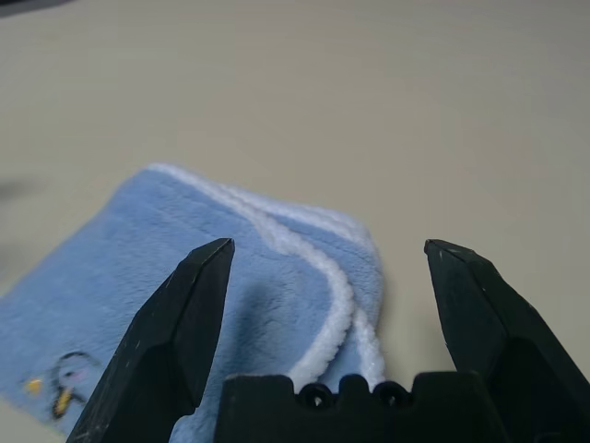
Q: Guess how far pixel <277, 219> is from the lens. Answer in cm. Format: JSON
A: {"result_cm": 17.7}
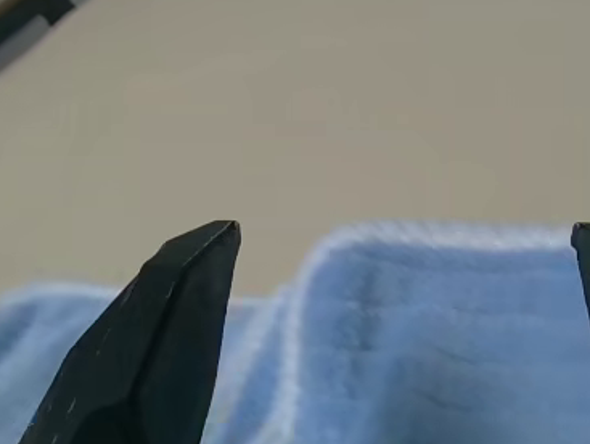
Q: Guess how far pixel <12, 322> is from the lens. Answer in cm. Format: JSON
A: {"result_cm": 31.8}
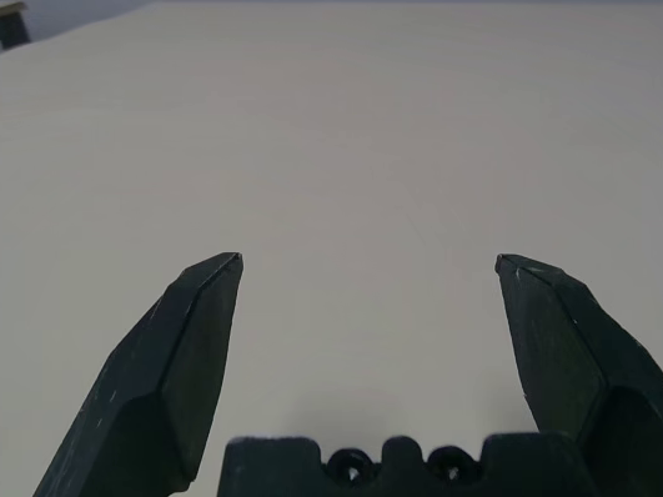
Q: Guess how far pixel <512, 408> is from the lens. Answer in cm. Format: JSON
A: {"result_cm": 20.5}
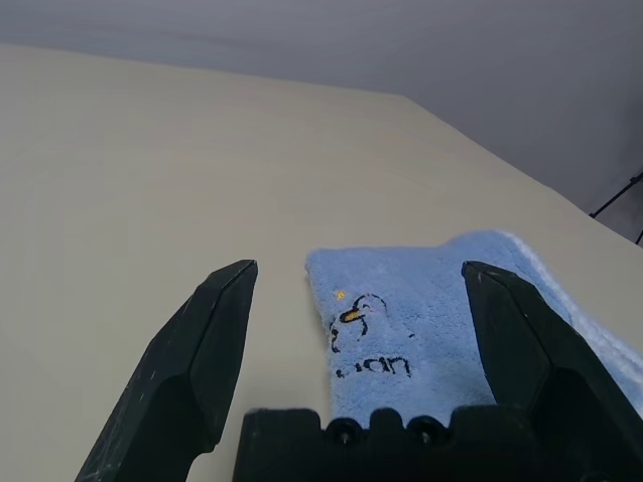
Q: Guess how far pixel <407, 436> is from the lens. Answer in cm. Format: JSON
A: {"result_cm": 6.3}
